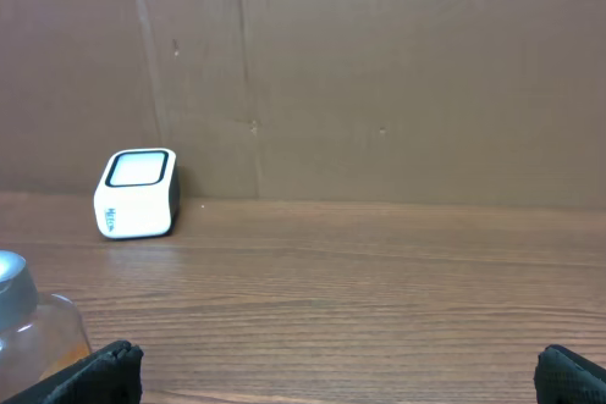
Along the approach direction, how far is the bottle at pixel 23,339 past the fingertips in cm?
The bottle at pixel 23,339 is 6.4 cm ahead.
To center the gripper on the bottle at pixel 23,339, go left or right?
Left, as far as I can tell.
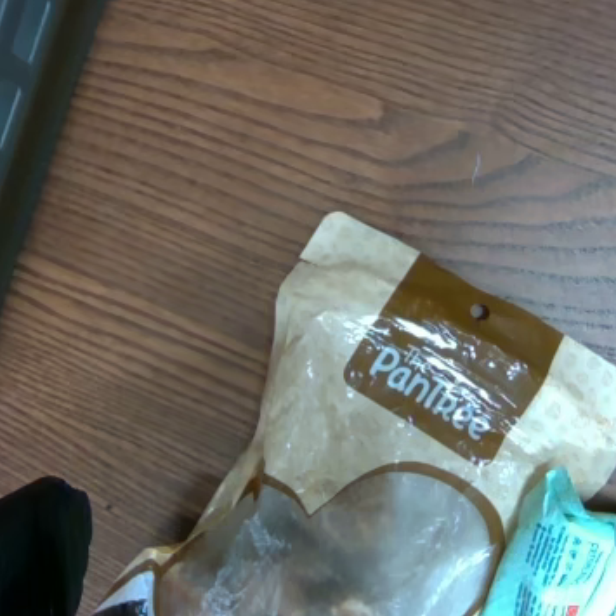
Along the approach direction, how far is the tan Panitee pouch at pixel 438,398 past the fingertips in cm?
The tan Panitee pouch at pixel 438,398 is 11.4 cm ahead.
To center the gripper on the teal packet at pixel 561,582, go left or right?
Right, as far as I can tell.
